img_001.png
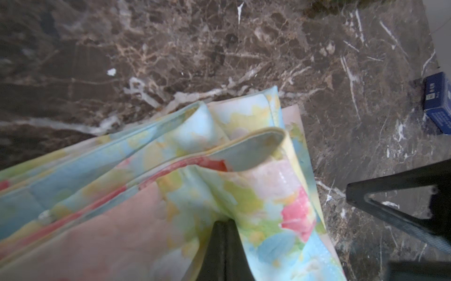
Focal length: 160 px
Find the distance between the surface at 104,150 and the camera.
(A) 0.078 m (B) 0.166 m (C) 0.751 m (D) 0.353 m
(A)
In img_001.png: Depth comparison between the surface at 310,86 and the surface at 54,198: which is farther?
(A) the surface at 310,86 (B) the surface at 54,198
(A)
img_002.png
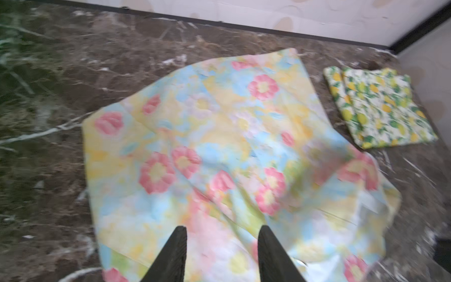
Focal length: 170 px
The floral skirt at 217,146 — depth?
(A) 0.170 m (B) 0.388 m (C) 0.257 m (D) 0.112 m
(C)
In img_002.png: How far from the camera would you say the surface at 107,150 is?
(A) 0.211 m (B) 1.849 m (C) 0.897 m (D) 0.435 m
(A)
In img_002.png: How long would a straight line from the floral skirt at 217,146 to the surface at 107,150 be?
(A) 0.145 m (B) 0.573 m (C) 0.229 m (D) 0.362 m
(A)
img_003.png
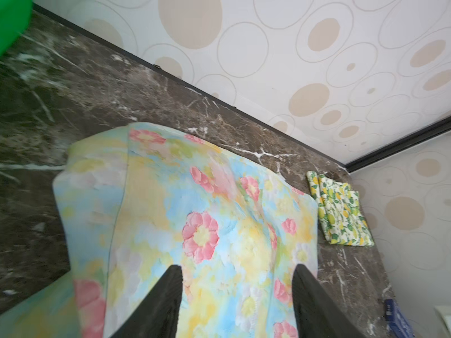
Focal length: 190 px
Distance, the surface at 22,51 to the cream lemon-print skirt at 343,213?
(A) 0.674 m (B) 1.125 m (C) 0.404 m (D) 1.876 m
(A)
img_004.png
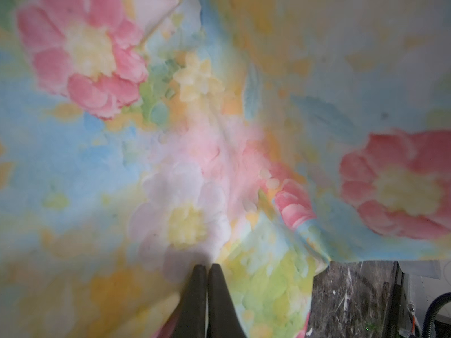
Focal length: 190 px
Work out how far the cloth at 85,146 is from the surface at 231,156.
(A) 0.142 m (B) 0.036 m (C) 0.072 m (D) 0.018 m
(C)
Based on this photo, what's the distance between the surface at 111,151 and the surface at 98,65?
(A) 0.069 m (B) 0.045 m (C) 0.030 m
(C)
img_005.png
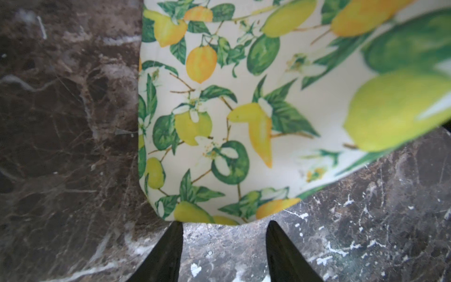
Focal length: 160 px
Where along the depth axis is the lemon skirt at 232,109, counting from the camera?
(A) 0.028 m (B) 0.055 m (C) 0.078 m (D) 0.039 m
(C)
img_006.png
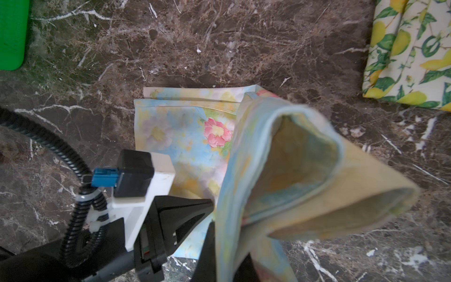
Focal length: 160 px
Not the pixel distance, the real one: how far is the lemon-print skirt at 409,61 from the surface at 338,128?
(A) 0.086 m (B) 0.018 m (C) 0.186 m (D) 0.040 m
(A)
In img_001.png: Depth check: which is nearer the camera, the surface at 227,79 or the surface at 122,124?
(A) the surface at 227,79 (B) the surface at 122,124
(B)
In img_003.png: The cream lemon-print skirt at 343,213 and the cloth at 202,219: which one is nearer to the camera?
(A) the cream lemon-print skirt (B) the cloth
(B)
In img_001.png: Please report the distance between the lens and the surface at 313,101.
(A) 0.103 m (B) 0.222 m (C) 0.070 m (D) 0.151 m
(D)
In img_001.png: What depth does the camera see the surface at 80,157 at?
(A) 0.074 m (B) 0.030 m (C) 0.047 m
(A)
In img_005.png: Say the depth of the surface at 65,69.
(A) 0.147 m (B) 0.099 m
(B)
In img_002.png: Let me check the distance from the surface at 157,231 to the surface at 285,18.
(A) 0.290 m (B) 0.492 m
(B)
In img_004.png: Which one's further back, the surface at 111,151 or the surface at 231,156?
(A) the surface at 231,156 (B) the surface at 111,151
(A)
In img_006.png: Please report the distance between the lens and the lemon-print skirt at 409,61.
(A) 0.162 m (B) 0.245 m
(A)
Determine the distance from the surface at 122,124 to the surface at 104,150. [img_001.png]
0.017 m
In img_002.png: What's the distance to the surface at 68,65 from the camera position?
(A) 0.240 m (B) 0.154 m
(A)
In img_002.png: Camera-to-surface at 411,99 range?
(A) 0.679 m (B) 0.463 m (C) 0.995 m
(B)
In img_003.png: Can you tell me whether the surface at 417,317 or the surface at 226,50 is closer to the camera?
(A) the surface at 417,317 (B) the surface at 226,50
(B)
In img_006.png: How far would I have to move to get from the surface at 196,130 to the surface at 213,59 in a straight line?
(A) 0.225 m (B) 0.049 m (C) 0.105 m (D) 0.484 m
(C)
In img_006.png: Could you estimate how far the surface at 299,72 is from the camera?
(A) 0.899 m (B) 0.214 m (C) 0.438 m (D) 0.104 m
(B)
